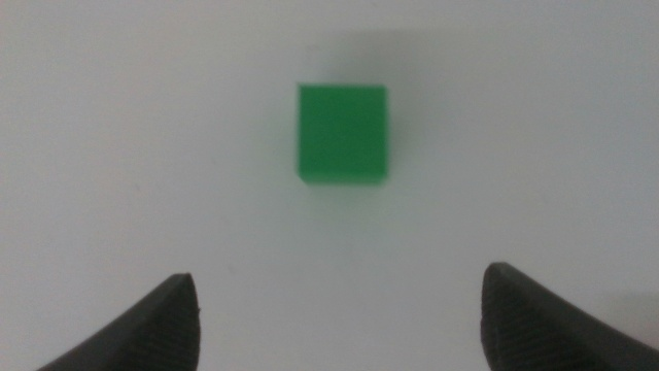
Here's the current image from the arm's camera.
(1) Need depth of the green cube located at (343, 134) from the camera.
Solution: roughly 10.0 in
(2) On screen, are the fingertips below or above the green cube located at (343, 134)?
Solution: below
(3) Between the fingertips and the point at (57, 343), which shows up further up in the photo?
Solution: the fingertips
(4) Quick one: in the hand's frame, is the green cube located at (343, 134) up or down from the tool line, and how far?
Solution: up: 0.1 in
